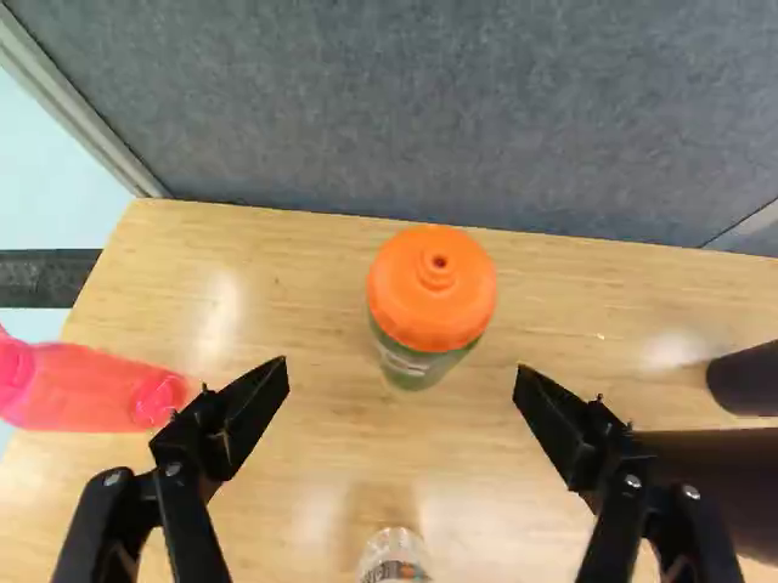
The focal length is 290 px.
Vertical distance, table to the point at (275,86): 16 cm.
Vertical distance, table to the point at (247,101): 14 cm.
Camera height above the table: 34 cm.
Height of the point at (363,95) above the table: 15 cm.
